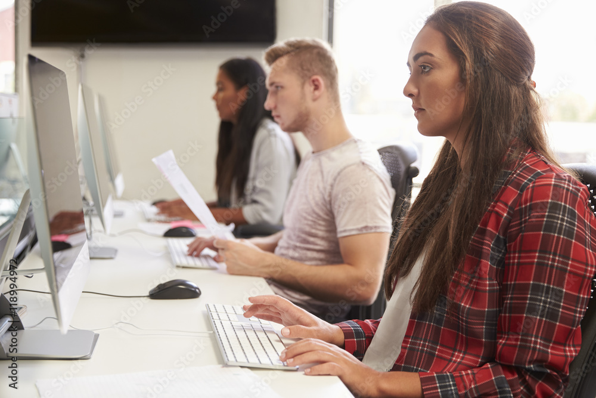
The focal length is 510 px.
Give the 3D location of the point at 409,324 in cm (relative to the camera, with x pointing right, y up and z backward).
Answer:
(20, -23, -93)

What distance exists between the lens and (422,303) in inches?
35.0

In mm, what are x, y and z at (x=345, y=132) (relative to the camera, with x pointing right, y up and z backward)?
(154, 214, -1636)

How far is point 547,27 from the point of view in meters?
2.99

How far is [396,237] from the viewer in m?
1.30

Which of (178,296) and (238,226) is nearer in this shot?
(178,296)

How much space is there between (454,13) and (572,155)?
265cm

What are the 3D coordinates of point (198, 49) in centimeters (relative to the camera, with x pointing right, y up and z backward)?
(-69, 103, -353)

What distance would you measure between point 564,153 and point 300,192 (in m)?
2.26

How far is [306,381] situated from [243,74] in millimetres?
2074

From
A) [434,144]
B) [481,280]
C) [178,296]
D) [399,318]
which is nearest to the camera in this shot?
[481,280]

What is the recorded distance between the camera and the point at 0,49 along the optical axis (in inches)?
144

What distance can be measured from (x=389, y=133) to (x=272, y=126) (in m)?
1.23

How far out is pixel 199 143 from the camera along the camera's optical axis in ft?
12.0

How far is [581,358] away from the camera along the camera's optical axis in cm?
79

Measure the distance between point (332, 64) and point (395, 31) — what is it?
195cm

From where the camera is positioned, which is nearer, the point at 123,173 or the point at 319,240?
the point at 319,240

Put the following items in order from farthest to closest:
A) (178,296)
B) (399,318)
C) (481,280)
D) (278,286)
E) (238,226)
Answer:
1. (238,226)
2. (278,286)
3. (178,296)
4. (399,318)
5. (481,280)

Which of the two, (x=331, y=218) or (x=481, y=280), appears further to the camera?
(x=331, y=218)

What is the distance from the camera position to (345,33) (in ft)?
11.5

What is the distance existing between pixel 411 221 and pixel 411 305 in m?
0.20

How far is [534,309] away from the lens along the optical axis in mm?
735

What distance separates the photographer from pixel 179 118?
142 inches
